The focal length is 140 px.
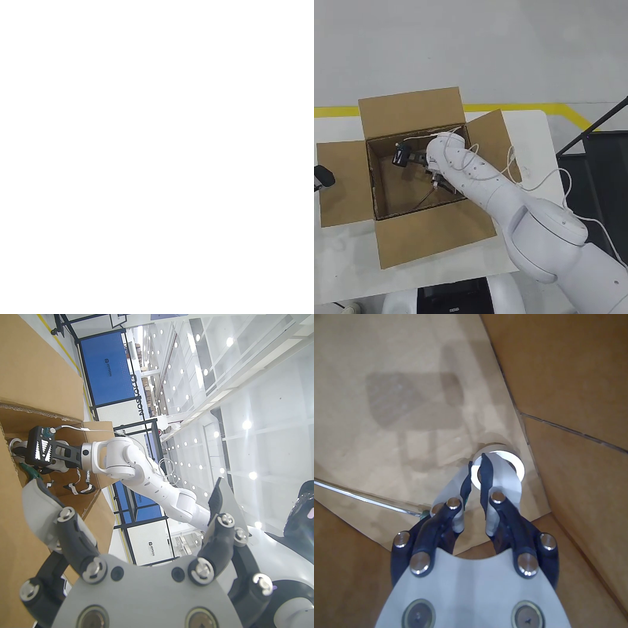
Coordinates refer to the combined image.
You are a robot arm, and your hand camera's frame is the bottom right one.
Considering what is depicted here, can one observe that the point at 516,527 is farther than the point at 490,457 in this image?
No

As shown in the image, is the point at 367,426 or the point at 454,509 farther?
the point at 367,426

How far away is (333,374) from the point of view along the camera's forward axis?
0.094 meters

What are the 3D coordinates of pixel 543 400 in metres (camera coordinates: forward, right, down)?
(0.083, 0.045, -0.044)

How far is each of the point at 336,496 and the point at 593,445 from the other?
0.703 ft

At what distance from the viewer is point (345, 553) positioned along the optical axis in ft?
0.492

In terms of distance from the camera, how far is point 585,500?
9.1 centimetres

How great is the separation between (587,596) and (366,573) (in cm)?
23.2

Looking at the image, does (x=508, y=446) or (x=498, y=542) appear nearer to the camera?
(x=498, y=542)

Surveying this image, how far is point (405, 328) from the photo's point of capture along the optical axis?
0.086m

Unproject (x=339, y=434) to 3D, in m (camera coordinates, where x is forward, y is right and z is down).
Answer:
(0.116, -0.108, -0.030)

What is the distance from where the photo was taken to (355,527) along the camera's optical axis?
167mm

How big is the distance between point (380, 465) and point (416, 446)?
0.039 metres

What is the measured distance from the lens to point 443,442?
0.128 metres

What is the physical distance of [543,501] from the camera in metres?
0.183

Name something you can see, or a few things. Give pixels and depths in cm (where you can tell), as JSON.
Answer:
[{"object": "thin metal shaft", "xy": [353, 495], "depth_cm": 14.2}, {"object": "white tape roll", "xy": [515, 464]}]

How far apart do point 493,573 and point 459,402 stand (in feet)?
0.372

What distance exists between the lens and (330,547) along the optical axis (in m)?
0.139
